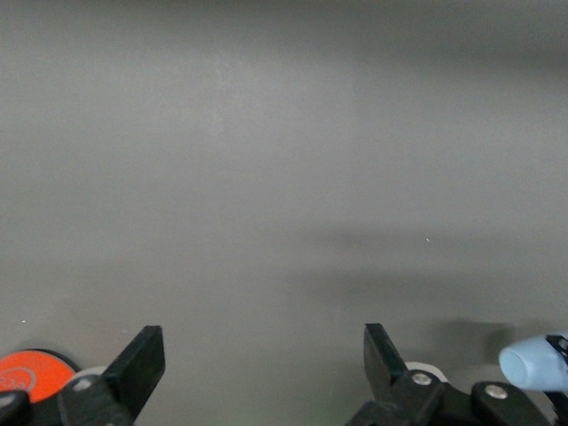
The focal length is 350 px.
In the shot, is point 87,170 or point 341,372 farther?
point 341,372

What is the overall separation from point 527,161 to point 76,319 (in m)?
0.81

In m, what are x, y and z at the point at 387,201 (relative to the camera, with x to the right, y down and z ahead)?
(0.161, -0.025, 0.551)

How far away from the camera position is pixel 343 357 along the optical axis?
60.7cm

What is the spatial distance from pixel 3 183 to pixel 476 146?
2.530 ft

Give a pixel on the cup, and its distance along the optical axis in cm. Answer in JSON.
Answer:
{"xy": [532, 362], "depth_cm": 45.9}

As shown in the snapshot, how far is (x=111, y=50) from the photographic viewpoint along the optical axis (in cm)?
52.3

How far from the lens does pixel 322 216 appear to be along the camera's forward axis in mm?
560

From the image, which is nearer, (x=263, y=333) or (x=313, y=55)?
(x=313, y=55)

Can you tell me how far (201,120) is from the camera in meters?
0.54

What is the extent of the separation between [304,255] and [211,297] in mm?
179

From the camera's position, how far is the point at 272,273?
0.58m

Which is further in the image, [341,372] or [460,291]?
[341,372]

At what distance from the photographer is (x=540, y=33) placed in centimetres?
49.7

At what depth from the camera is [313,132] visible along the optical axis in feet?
1.76

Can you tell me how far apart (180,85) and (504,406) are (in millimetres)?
553

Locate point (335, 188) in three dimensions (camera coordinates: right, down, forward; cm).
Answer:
(7.8, -4.5, 55.0)

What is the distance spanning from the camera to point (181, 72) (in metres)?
0.53
